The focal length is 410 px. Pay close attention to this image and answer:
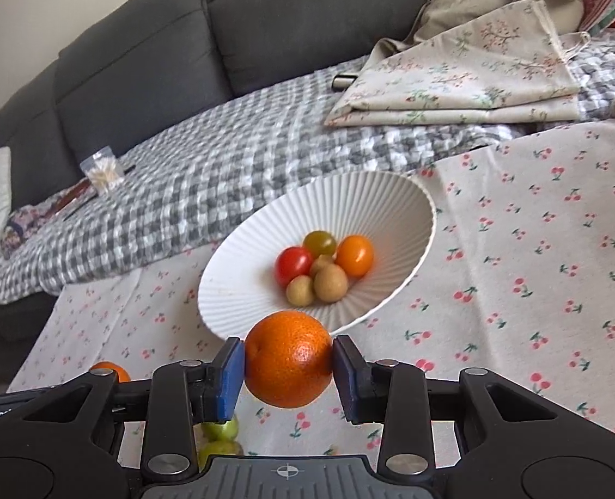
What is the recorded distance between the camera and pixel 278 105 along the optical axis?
28.50 inches

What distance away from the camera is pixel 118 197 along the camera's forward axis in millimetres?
622

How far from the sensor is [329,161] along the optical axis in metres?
0.456

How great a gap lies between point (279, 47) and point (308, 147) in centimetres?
48.6

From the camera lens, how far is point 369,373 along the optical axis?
10.1 centimetres

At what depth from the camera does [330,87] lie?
68.9 centimetres

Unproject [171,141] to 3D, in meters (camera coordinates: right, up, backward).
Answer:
(-0.304, 0.242, -0.856)

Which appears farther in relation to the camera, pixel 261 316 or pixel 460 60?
pixel 460 60

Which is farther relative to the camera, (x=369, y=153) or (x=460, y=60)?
(x=460, y=60)

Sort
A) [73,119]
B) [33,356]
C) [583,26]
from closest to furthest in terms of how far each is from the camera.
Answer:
[583,26] → [33,356] → [73,119]

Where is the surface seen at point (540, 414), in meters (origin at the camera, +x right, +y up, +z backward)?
(0.047, -0.033, -0.068)

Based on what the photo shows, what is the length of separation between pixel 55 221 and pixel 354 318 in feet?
2.774

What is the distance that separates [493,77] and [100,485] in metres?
0.526

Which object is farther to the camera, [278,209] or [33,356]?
[33,356]

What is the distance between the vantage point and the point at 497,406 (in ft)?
0.254

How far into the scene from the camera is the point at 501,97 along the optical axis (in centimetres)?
38.6

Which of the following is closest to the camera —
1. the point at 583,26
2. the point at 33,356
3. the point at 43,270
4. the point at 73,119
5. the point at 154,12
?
the point at 583,26

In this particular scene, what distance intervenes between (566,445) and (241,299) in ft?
1.041

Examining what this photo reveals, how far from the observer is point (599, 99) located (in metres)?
0.339

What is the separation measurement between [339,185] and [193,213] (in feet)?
0.670

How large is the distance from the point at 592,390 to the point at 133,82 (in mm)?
1146

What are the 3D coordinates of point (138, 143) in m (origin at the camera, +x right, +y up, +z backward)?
(-0.459, 0.289, -1.017)

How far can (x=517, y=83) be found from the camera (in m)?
0.395
